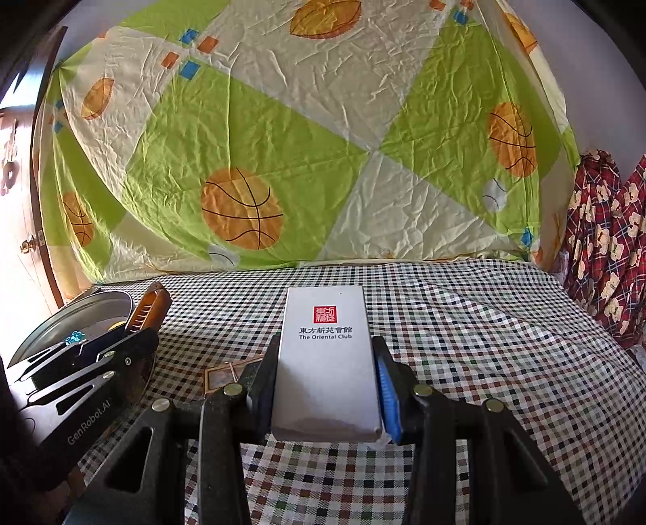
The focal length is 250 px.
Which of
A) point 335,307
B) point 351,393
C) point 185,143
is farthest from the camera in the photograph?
point 185,143

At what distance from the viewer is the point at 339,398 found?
0.09 m

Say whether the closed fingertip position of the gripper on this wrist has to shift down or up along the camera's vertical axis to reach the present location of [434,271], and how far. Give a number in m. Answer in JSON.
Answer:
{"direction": "up", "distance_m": 0.047}

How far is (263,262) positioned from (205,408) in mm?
425

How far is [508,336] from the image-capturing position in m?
0.24

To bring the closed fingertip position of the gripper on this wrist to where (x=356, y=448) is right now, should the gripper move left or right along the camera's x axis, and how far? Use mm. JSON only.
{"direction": "right", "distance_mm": 21}

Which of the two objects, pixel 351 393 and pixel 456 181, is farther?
pixel 456 181

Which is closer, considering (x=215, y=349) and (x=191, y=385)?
(x=191, y=385)

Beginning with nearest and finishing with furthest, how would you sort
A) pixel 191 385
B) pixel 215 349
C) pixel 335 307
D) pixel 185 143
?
pixel 335 307
pixel 191 385
pixel 215 349
pixel 185 143

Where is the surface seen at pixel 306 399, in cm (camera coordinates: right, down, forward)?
(-0.7, 4.7, 8.7)

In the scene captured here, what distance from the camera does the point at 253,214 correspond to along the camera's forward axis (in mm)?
420

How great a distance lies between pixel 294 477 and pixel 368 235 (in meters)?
0.39

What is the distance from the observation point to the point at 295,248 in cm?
45.4

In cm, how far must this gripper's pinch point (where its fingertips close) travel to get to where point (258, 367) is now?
4.6

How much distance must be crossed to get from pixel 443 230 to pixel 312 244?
0.25 meters

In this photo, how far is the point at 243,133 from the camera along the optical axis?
35.9cm

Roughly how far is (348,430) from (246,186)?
414mm

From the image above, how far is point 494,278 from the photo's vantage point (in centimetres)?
35.4

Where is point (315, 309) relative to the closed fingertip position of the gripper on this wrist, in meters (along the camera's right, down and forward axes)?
(-0.006, -0.021, -0.009)

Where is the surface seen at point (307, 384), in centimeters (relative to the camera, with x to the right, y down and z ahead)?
(-0.7, 4.2, 9.2)

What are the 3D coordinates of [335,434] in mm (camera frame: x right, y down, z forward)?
(4, 57, 78)

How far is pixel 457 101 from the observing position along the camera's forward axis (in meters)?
0.32

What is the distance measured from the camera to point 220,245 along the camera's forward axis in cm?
45.7

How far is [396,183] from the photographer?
0.40 meters

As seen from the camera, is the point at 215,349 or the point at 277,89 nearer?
the point at 215,349

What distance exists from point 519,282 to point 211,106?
2.069 feet

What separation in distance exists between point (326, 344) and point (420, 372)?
156mm
